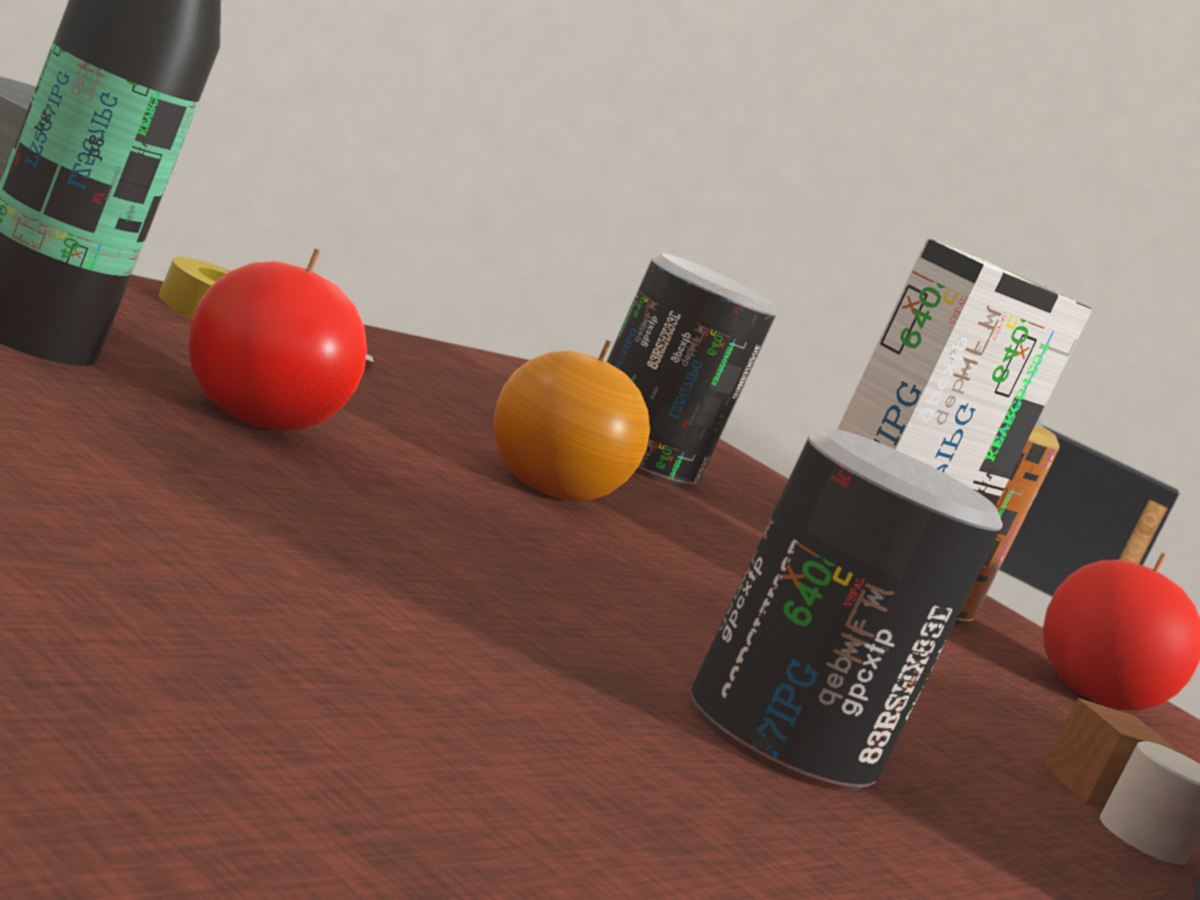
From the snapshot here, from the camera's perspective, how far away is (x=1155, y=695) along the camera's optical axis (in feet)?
3.187

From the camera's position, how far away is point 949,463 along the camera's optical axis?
3.060ft

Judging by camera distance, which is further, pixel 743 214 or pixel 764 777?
pixel 743 214

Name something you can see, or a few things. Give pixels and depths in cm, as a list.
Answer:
- block (1097, 749): 81.1 cm

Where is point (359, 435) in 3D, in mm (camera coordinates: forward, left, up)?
(877, 107, 6)

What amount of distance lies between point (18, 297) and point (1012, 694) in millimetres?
489

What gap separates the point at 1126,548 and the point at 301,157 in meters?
1.561

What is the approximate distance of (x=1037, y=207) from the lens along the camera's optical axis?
4.064 m

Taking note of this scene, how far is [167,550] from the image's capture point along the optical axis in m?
0.629

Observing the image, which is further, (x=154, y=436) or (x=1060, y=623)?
(x=1060, y=623)

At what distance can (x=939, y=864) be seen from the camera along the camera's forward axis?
25.87 inches

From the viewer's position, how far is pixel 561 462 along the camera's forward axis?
88.9 cm

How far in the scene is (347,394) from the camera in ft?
2.659

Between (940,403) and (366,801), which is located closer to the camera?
(366,801)

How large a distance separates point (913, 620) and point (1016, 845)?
10.8 centimetres

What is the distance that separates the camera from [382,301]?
3599 millimetres

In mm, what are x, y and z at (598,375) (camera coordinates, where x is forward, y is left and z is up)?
(897, 1, 34)

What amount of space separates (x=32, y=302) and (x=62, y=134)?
6.7 cm
